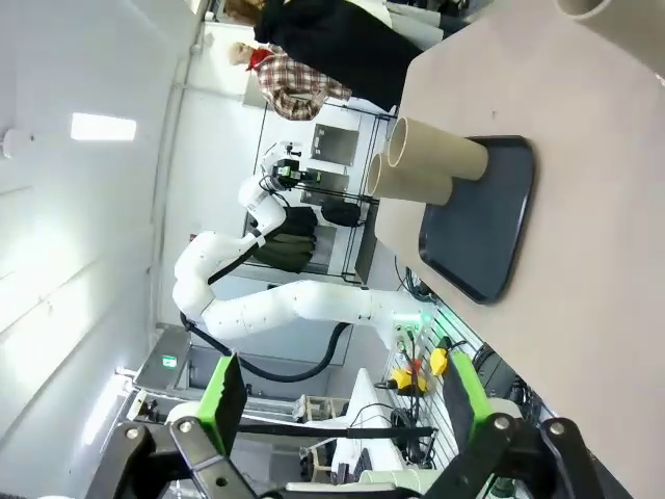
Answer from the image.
The surface at (x=196, y=68) from the surface at (x=510, y=247), distance (m)?
Roughly 4.50m.

I'd like the distance from the camera to the surface at (x=91, y=164). I need it in m.
Roughly 2.48m.

camera to the surface at (x=232, y=78) distance pls
I need it in m.
Roughly 3.99m.

does the camera sit more than 0.9m from the surface at (x=510, y=247)
Return a boolean.
False

Checking: how far is the surface at (x=196, y=68) from my camera right now (m)?
Roughly 3.96m.

